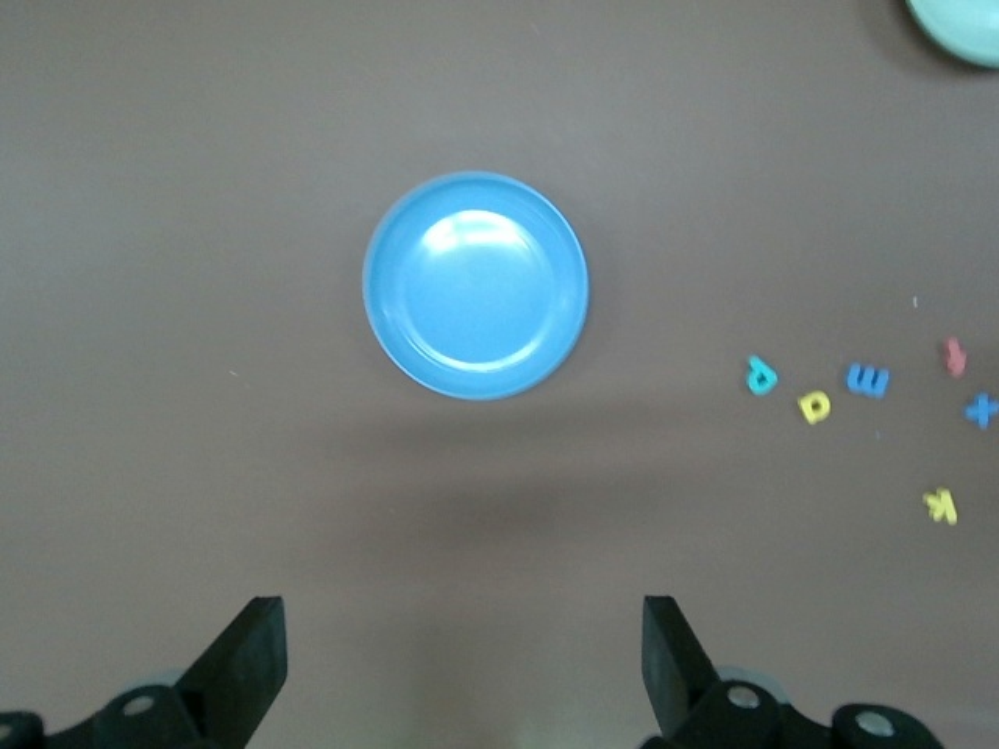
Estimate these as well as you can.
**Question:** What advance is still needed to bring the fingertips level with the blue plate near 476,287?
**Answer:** About 39.6 centimetres, forward only.

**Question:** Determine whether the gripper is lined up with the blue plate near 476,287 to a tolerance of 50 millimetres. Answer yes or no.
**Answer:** No.

